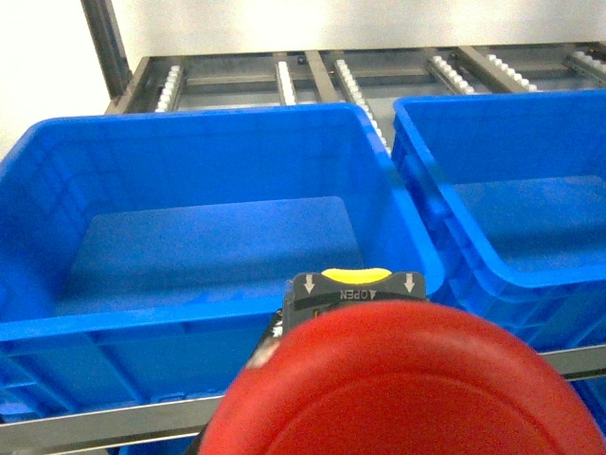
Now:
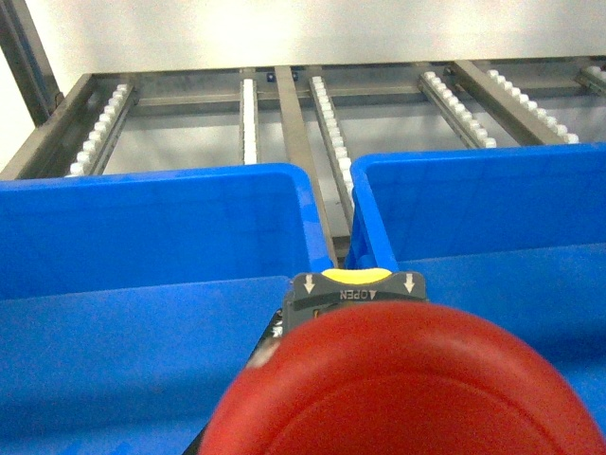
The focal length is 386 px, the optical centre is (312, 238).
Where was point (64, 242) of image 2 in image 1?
[182, 161]
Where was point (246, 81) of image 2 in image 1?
[281, 63]
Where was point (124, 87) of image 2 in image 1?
[177, 68]
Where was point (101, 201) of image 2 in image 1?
[214, 128]
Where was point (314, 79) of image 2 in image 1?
[339, 61]
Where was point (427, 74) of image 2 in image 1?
[435, 58]
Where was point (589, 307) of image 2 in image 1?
[564, 218]
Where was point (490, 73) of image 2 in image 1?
[489, 57]
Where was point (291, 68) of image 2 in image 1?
[318, 52]
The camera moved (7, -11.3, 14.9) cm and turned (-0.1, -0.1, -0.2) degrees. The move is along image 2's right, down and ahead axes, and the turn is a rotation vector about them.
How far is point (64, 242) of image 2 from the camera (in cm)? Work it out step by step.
Same point in image 1: (182, 161)
Lens distortion: small
Corrected for the turn = (182, 161) rotated by (0.1, 0.1, 0.2) degrees = (183, 160)
Shift in x = 183 - 64 = 119 px
Pixels from centre = 183 - 312 = -129 px
Depth = (focal length · move right - pixels from centre · move ahead) / shift = (386 · 7 - (-129) · 14.9) / 119 = (2702 - (-1922.1)) / 119 = 4624.1 / 119 = 38.9 cm
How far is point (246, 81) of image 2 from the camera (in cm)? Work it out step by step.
Same point in image 1: (281, 63)
Lens distortion: small
Corrected for the turn = (281, 63) rotated by (0.1, 0.1, 0.2) degrees = (282, 62)
Shift in x = 282 - 246 = 36 px
Pixels from centre = 282 - 312 = -30 px
Depth = (focal length · move right - pixels from centre · move ahead) / shift = (386 · 7 - (-30) · 14.9) / 36 = (2702 - (-447)) / 36 = 3149 / 36 = 87.5 cm
